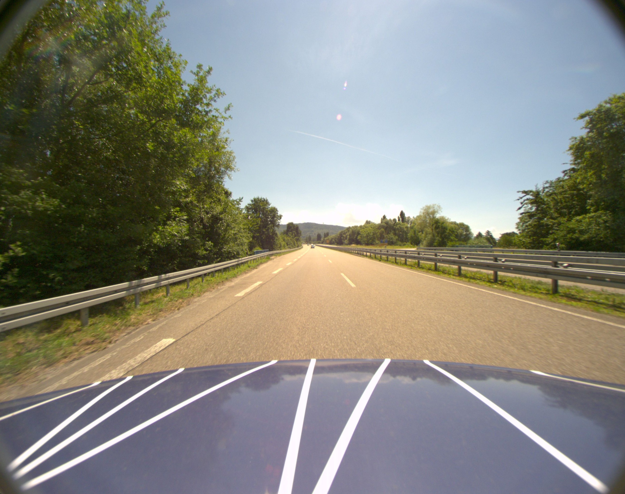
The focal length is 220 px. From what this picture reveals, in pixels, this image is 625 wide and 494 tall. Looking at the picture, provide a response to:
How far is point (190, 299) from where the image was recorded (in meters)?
6.96

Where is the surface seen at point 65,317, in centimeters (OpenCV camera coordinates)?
(-420, 115, 372)

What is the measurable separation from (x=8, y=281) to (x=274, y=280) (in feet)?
25.1

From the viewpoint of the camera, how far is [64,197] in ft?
18.1

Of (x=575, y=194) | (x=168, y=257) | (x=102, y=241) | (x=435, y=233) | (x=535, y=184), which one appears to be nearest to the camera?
(x=102, y=241)

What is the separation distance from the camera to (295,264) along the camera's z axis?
20.6 meters

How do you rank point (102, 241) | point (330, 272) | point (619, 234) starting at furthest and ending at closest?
1. point (619, 234)
2. point (330, 272)
3. point (102, 241)

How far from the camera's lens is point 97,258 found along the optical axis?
6343mm

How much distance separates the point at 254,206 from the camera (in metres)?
43.7

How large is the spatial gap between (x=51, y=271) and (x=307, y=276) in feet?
29.6

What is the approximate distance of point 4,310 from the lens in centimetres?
419

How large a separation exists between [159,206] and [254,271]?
8.66m

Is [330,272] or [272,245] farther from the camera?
[272,245]

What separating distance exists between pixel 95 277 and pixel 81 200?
2055 millimetres

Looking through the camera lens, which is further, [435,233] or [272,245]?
[435,233]

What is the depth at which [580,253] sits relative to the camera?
661 inches

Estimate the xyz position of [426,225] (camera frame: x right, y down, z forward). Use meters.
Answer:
(25.71, -5.40, 50.09)

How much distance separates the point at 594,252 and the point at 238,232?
85.1ft

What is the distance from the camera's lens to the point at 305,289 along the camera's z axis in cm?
840

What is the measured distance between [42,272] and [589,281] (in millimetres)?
12985

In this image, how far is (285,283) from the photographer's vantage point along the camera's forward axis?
983 centimetres

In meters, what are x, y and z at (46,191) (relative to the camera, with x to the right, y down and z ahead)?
(-6.19, -1.35, 5.09)

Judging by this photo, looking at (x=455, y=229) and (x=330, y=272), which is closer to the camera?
(x=330, y=272)
